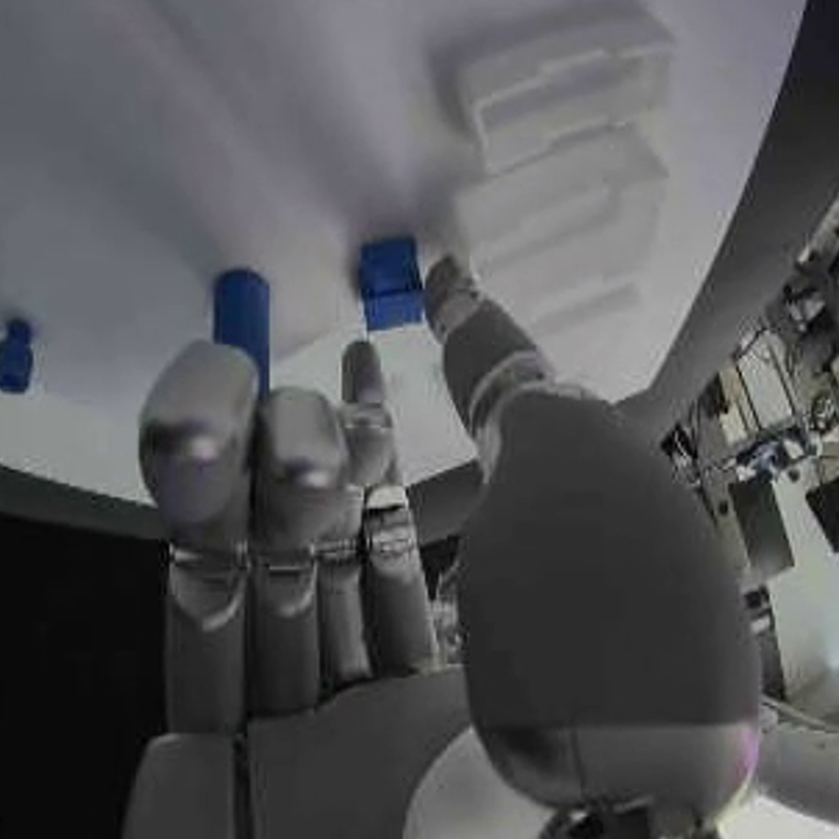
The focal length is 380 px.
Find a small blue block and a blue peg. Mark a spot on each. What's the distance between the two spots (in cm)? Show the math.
Small blue block: pixel (393, 281), depth ≈ 10.8 cm
Blue peg: pixel (240, 301), depth ≈ 9.0 cm
Offset in the image plane ≈ 4.1 cm
Depth offset = 10.8 − 9.0 = 1.8 cm
Straight-line distance = √(offset in the image plane² + depth offset²) = √(4.1² + 1.8²) = 4.5 cm
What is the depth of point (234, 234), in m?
0.089
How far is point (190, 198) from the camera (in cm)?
7.5
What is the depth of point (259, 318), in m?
0.093
